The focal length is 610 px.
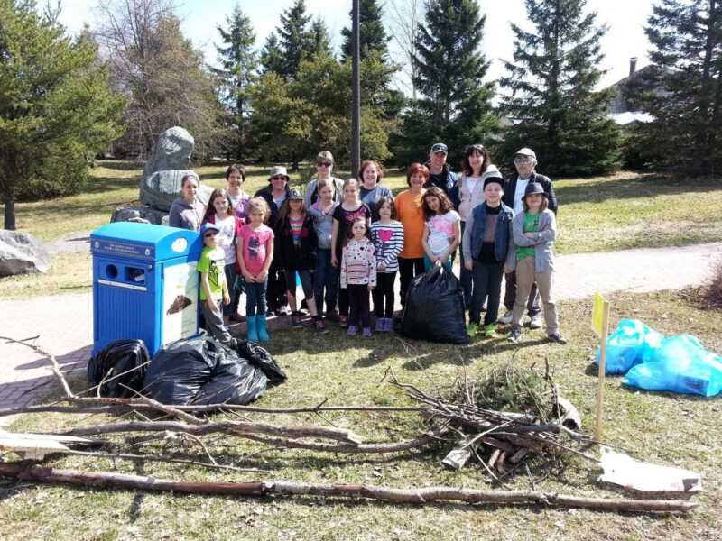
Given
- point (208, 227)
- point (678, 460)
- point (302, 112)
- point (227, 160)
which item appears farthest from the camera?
point (227, 160)

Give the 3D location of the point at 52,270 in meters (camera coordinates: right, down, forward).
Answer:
(-5.66, 0.01, 11.12)

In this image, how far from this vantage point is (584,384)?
509cm

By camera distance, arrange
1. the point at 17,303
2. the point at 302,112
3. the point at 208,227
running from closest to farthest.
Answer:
the point at 208,227
the point at 17,303
the point at 302,112

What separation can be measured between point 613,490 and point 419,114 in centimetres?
2584

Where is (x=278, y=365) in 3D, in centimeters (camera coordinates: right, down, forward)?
(-70, 80, 512)

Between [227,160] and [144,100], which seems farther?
[227,160]

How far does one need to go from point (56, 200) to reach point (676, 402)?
2487 cm

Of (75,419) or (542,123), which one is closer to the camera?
(75,419)

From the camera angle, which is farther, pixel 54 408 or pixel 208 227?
pixel 208 227

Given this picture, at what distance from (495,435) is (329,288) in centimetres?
323

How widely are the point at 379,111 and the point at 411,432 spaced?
22461 mm

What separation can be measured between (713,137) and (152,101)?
21.7 m

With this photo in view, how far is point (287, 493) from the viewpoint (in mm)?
3420

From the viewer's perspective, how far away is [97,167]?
101ft

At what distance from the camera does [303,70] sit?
2306 cm

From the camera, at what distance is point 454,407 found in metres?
3.91

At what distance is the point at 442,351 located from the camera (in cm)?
588

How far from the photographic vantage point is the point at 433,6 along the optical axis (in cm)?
2856

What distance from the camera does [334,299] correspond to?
6.79 m

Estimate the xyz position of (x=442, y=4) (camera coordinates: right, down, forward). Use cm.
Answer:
(382, -1243, 2834)

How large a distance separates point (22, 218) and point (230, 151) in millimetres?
15956

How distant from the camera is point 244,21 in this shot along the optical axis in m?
39.8
